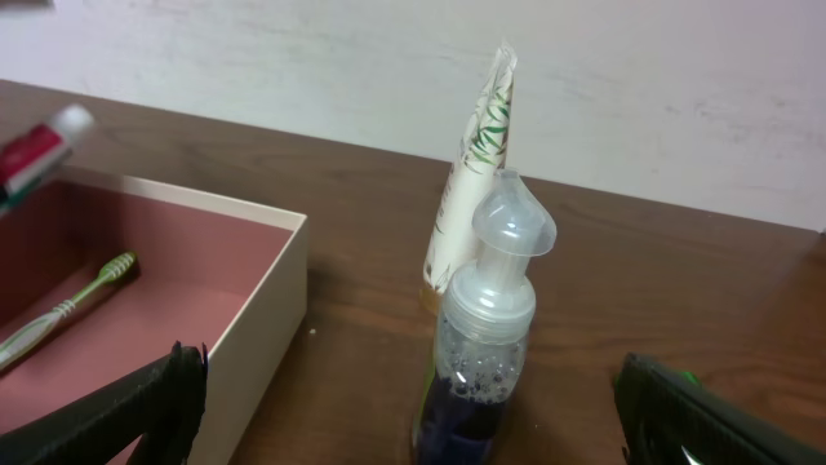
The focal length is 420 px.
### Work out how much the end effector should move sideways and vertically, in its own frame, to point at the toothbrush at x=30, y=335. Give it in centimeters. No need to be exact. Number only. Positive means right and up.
(-24, -9)

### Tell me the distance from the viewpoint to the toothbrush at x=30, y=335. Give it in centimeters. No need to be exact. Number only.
26

